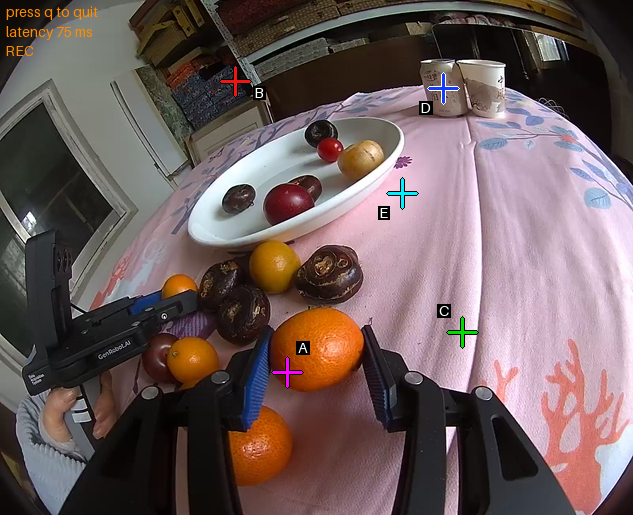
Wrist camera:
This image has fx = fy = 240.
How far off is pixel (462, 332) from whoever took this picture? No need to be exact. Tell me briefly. About 4 in from the camera.
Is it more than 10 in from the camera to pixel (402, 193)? no
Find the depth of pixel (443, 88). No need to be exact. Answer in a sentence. I'd say 9 in.
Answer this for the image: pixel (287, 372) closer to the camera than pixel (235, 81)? yes
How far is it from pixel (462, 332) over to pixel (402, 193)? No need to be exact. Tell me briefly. About 5 in apart.
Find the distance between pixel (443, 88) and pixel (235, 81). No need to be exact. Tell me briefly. roughly 51 in
